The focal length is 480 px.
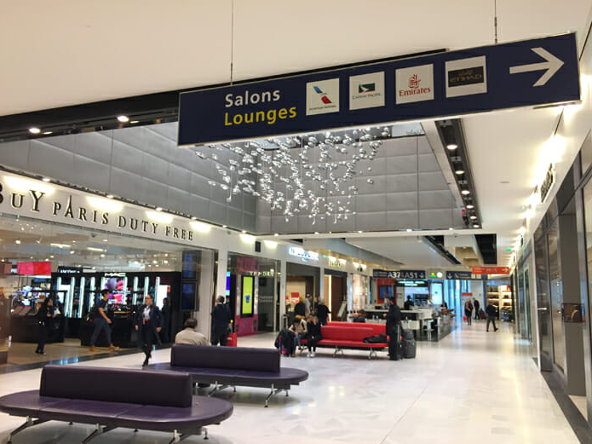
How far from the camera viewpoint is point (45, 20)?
4310mm

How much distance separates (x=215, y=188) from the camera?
50.2 feet

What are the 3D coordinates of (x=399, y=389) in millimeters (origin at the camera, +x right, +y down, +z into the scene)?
(1769, 2866, 8290)

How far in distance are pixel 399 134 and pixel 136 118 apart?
11.5 m

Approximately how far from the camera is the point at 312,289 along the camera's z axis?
2518cm

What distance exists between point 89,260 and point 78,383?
6936mm

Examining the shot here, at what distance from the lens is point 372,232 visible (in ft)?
51.7

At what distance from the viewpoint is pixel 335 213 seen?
16031mm

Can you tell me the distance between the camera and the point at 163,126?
13.3 m

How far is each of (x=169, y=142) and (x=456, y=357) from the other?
977cm

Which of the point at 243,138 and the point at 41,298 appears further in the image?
the point at 41,298

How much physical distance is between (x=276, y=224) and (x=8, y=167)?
31.7 ft

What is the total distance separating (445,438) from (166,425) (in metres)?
3.08

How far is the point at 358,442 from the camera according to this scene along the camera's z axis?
16.9 ft

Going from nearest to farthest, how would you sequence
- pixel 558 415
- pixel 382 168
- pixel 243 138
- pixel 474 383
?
pixel 243 138 < pixel 558 415 < pixel 474 383 < pixel 382 168

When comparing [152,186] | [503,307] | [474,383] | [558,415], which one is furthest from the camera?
[503,307]

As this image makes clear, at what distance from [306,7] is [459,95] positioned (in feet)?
4.91

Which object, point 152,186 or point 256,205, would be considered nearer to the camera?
point 152,186

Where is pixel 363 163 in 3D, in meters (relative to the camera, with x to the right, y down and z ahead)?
(2.24, -1.95, 16.06)

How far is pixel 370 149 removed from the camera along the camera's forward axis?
15.0 m

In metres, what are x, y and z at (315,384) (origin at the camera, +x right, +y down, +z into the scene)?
(0.34, 2.85, 8.46)

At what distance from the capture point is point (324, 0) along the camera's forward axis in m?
3.91

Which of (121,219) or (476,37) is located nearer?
(476,37)
